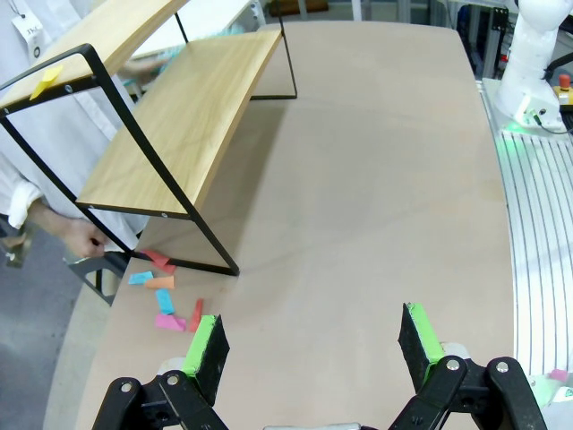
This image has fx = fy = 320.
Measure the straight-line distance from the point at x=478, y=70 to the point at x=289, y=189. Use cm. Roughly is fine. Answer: roughly 197 cm
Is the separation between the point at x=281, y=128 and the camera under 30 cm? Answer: no
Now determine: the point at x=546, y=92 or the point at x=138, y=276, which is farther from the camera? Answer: the point at x=546, y=92
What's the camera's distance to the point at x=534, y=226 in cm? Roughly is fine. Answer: roughly 55 cm
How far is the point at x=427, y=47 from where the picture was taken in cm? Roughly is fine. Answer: roughly 70 cm
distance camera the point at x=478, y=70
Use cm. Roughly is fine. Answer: roughly 174 cm
